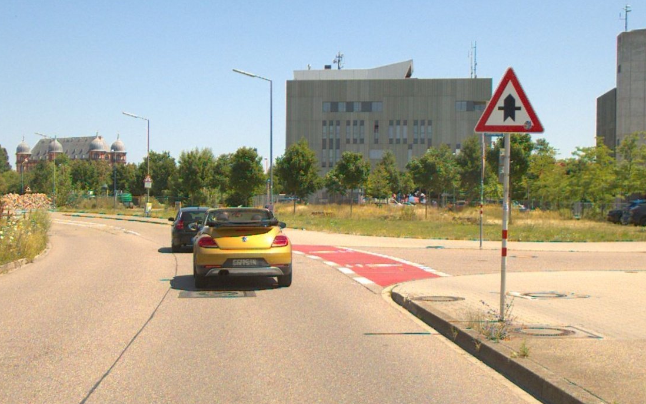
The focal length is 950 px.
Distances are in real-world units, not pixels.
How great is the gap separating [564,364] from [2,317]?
7.72 m

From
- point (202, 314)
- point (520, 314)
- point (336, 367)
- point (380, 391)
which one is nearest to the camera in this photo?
point (380, 391)

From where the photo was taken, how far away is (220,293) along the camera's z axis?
1605 cm

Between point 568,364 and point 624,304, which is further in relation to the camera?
point 624,304

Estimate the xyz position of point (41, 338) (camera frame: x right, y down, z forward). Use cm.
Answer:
(-319, 148, 1057)

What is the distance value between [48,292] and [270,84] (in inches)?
1631

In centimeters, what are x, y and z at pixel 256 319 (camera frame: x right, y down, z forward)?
(-87, 146, 1234)

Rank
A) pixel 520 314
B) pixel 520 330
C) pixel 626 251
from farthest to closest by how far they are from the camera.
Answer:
pixel 626 251, pixel 520 314, pixel 520 330

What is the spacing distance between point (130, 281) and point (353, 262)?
695cm

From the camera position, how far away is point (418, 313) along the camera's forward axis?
13064mm

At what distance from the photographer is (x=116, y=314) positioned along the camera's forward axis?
12.8 meters

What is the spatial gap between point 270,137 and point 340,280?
39.0 meters

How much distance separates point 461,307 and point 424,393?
193 inches

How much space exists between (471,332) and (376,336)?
1.05m

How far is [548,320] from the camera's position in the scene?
36.7ft

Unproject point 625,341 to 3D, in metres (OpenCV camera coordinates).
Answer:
(2.97, 1.31, 9.59)

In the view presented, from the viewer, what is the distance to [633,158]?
58600 mm

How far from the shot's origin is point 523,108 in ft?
37.1

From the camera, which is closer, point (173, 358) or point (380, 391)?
point (380, 391)

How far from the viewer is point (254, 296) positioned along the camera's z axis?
15.2 m

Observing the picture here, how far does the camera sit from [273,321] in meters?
12.3

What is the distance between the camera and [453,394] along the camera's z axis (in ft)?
25.1

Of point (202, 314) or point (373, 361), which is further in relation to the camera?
point (202, 314)
